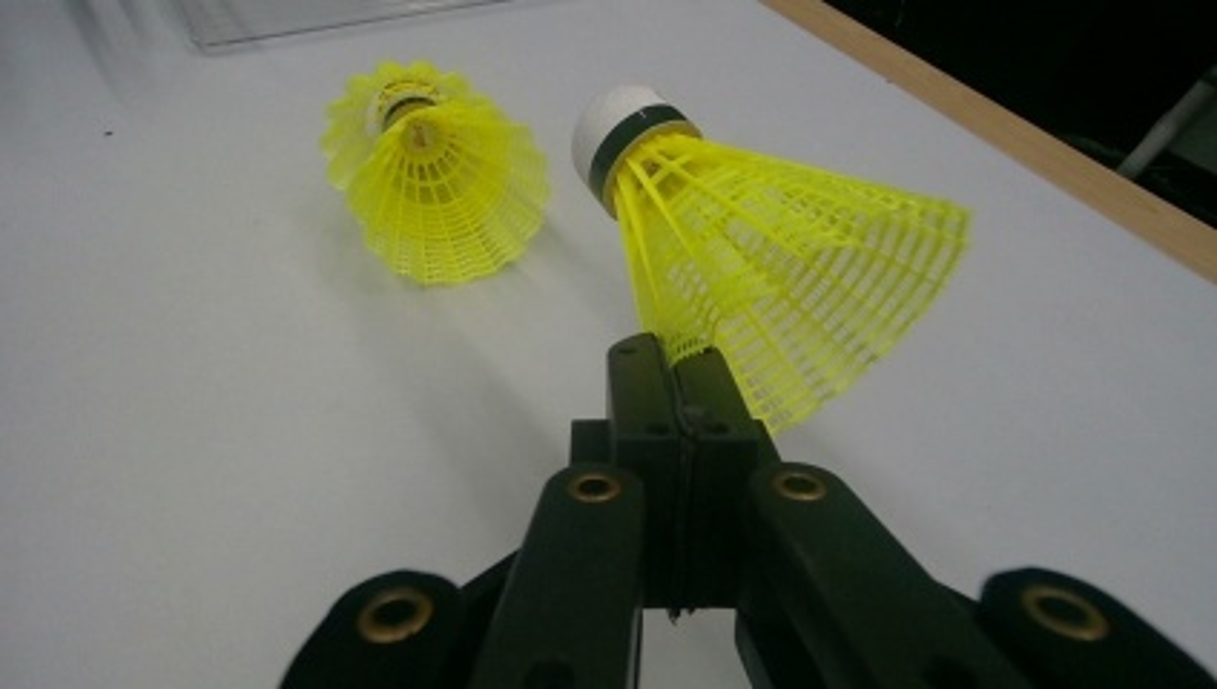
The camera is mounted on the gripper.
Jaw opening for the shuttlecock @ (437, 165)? About 6.2cm
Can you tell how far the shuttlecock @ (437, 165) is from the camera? About 24.7cm
